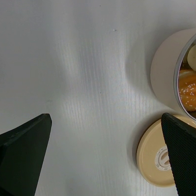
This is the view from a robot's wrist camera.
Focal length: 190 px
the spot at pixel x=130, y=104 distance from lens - 26.7 cm
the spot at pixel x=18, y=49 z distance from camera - 21.4 cm
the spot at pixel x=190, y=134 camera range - 9.8 cm
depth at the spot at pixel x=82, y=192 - 28.2 cm
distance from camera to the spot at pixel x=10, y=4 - 20.2 cm
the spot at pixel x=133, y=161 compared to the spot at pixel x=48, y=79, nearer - the spot at pixel x=48, y=79
